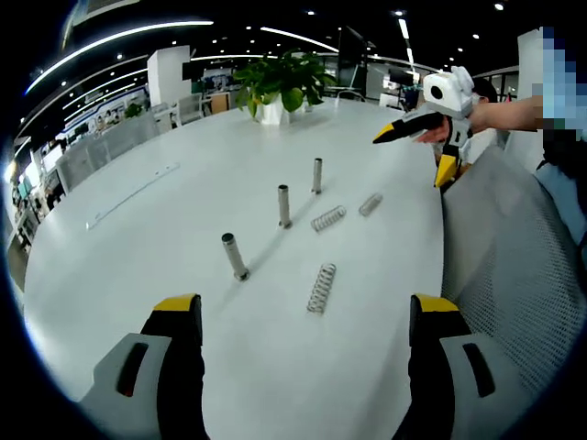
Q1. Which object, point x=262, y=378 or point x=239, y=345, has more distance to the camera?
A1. point x=239, y=345

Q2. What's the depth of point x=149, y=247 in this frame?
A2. 210 mm

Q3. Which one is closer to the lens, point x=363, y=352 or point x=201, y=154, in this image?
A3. point x=363, y=352

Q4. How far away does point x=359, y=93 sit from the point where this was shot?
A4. 1540 mm

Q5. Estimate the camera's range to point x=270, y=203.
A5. 288 mm

